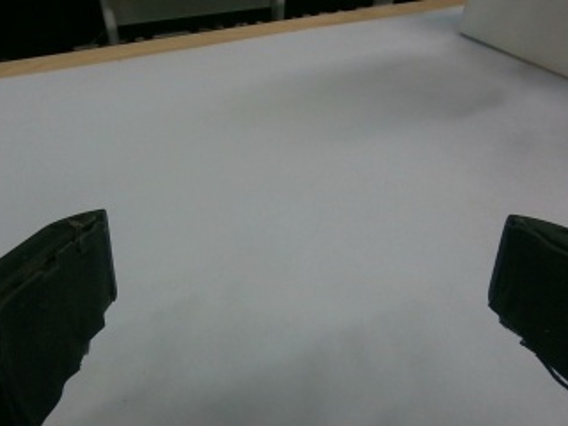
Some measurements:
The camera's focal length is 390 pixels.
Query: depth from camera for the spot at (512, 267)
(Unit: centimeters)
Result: 8.5 cm
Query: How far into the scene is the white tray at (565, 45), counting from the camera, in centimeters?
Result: 37.2 cm
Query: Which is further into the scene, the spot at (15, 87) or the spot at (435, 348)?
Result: The spot at (15, 87)
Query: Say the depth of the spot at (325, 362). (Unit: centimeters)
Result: 15.8 cm
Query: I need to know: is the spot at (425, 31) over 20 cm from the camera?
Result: Yes
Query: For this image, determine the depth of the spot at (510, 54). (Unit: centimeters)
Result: 41.9 cm
